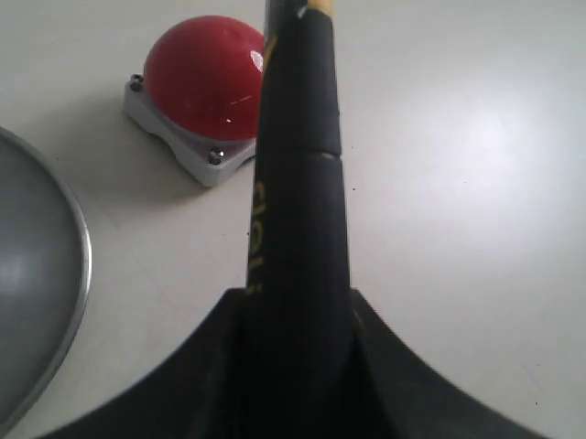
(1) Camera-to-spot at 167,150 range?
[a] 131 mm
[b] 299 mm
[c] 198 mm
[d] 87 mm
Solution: b
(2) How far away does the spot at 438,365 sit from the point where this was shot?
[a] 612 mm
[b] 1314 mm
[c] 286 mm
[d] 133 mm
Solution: c
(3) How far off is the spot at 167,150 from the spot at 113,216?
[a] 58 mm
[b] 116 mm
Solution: a
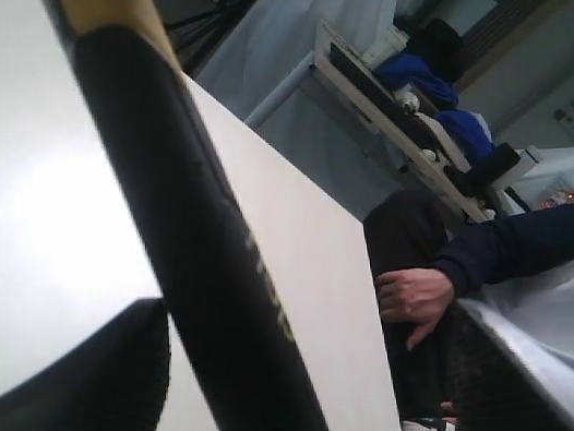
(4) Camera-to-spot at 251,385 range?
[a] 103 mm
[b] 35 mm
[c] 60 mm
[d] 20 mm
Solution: a
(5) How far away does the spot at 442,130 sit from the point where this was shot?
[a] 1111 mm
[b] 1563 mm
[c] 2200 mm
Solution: b
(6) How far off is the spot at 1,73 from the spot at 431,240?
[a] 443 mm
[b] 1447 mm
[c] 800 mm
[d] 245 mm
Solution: c
